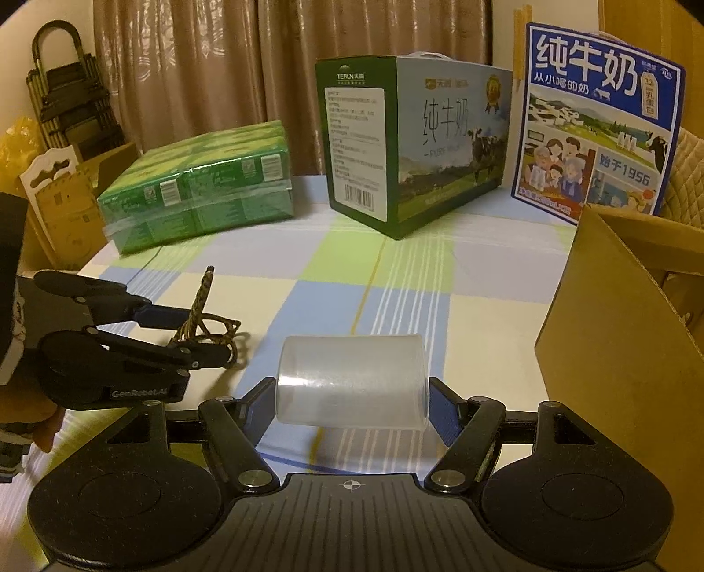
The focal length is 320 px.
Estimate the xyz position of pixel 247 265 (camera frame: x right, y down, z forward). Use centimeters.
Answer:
(-11.3, -4.3, 34.5)

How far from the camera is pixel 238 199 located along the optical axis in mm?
376

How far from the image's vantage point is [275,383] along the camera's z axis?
0.14 meters

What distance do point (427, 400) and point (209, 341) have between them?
6.64 inches

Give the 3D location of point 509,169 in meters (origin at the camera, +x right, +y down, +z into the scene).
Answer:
(0.254, -0.216, 0.453)

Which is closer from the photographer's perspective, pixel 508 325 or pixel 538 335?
pixel 538 335

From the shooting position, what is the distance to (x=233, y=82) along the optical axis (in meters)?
1.11

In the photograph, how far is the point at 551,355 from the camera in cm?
20.2

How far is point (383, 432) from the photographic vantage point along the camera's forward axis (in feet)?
0.65

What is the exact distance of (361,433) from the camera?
0.20 meters

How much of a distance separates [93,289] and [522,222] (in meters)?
0.47

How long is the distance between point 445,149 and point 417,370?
0.30 metres

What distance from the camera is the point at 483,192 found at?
45.1 centimetres

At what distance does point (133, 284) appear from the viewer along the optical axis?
1.101 feet

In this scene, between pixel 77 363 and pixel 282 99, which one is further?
pixel 282 99

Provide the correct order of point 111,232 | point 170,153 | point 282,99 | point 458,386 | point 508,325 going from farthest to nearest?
1. point 282,99
2. point 170,153
3. point 111,232
4. point 508,325
5. point 458,386

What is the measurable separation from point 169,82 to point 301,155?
759mm

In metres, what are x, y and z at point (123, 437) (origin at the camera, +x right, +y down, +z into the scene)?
(-0.059, 0.034, 0.065)

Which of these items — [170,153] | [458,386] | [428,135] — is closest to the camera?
[458,386]

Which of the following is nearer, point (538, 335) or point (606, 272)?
point (606, 272)

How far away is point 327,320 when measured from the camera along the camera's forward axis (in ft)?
0.91

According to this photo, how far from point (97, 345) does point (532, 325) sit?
1.040 feet

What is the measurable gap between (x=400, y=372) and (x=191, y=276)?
0.952ft
